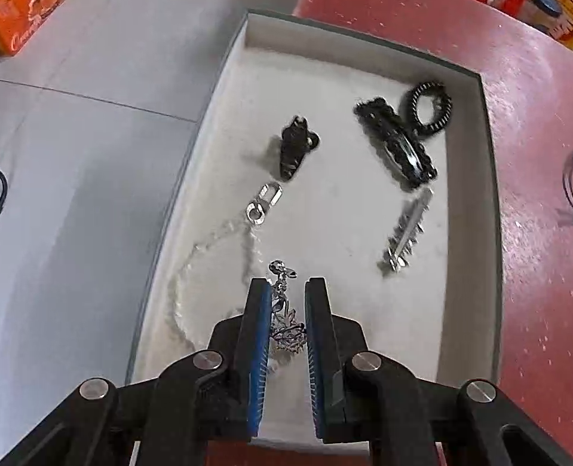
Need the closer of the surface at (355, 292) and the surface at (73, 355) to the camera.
the surface at (355, 292)

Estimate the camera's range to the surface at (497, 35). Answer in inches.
roughly 13.8 in

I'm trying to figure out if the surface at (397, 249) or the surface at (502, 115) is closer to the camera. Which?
the surface at (397, 249)

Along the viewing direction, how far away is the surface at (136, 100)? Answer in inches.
roughly 35.3 in

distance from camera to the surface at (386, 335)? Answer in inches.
roughly 8.7 in

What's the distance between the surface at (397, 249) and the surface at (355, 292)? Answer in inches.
roughly 1.6 in

